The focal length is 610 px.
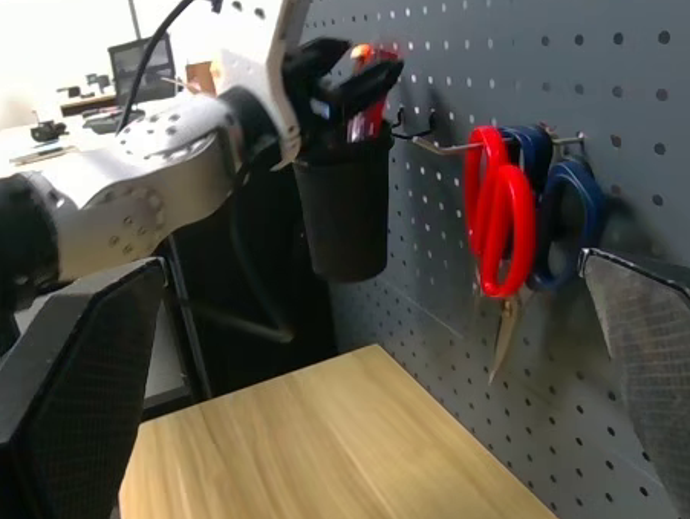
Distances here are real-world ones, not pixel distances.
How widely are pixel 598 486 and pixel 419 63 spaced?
29.9 cm

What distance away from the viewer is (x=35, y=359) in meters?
0.069

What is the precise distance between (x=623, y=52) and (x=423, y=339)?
1.164 ft

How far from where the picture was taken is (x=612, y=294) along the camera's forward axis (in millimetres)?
101

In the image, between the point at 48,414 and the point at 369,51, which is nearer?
the point at 48,414

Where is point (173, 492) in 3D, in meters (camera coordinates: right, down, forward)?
(-0.140, 0.190, 0.495)

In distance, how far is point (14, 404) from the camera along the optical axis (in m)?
0.063

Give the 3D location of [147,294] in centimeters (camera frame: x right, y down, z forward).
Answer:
(-3.1, 0.6, 9.5)

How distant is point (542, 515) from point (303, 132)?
30.5 cm

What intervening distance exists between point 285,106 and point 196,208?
3.12 inches

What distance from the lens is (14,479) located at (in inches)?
2.40

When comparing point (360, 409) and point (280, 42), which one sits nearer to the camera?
point (280, 42)

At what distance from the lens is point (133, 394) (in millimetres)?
86

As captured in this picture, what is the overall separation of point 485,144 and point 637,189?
84 mm

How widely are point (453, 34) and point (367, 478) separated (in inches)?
13.18

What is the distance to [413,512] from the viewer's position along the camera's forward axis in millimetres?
441

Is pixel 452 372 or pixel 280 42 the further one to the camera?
pixel 452 372

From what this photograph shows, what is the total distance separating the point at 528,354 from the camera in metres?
0.404

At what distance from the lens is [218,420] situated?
57.9 cm

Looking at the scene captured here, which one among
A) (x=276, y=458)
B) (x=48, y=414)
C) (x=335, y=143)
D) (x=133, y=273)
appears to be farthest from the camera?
(x=276, y=458)

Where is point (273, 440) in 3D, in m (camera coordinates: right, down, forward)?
(-0.064, 0.159, 0.538)

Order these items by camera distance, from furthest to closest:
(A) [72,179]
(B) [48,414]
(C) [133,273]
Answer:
(A) [72,179] → (C) [133,273] → (B) [48,414]

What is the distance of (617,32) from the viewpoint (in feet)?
0.866
